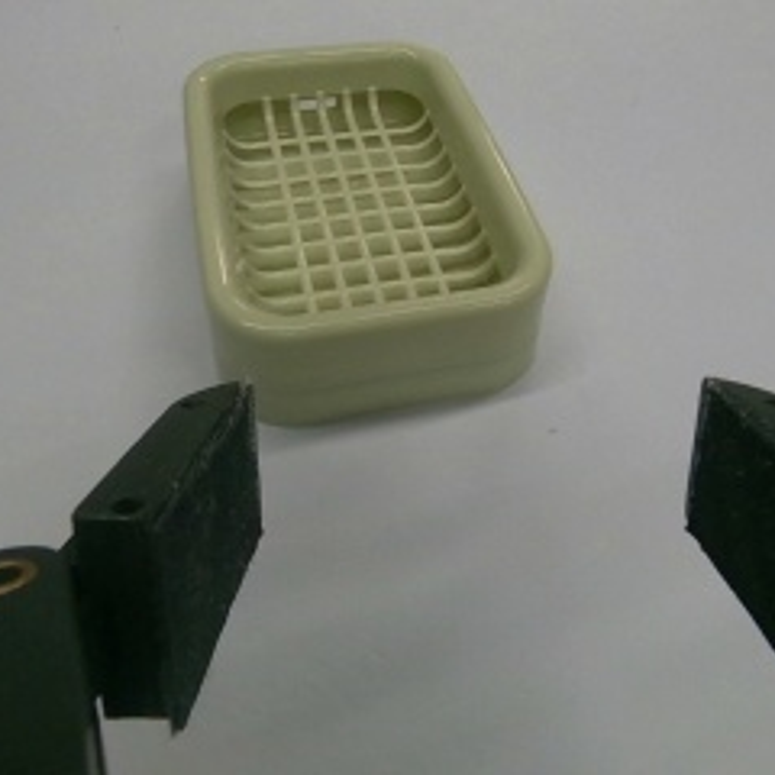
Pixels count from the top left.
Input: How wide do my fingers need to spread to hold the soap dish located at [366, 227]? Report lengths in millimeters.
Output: 83 mm.
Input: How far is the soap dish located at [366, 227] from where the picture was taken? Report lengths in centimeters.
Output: 20.3 cm.
